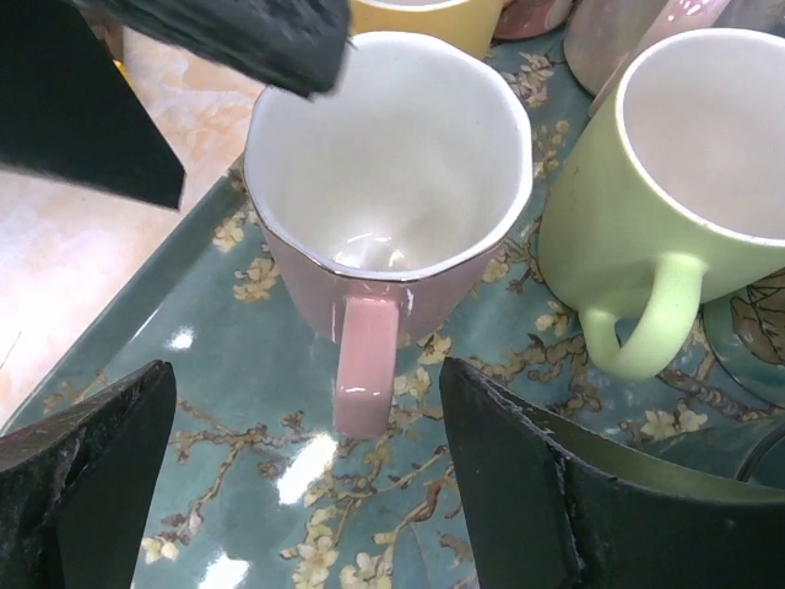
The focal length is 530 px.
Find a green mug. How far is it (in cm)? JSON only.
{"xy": [709, 158], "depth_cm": 21.1}
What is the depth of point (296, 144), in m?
0.17
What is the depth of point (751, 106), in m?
0.19
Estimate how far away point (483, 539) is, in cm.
11.4
